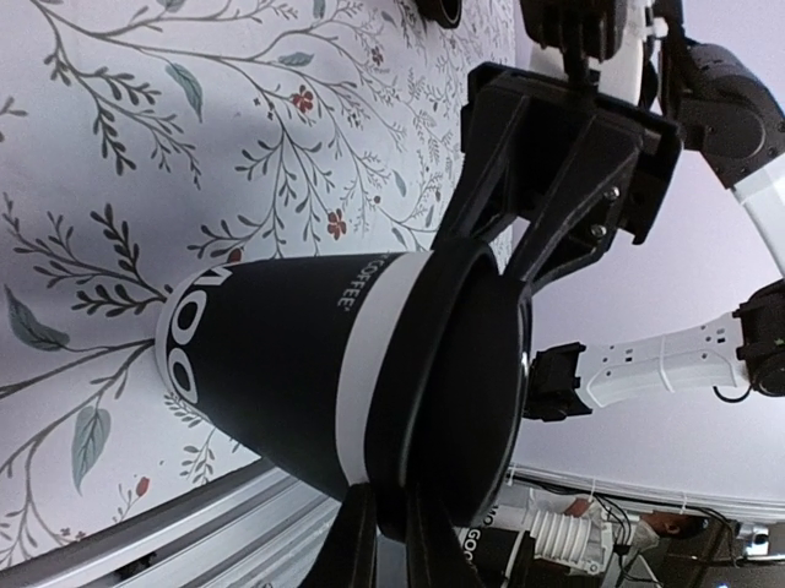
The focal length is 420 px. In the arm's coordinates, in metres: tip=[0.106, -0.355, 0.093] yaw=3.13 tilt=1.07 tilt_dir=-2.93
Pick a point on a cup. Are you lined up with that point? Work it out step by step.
Cup: pixel (282, 369)
Spot straight below the gripper: (270, 448)
Offset right in the image ≈ -0.002 m
Offset up in the image ≈ 0.030 m
Image right, in the arm's axes = (cos(yaw), sin(yaw)) = (cos(3.13), sin(3.13)) = (-1.000, 0.012)
Image up, in the arm's axes = (-sin(yaw), cos(yaw)) = (-0.012, -1.000)
Move = offset right × image right + offset up × image up = -0.002 × (-1.000, 0.012) + 0.030 × (-0.012, -1.000) = (0.002, -0.030) m
Goal = tip + move = (0.106, -0.355) + (0.002, -0.030) = (0.108, -0.385) m
Length of the move = √(0.002² + (-0.030)²) = 0.030 m
Lined up (within 0.02 m)? 0.030 ≥ 0.02, so no
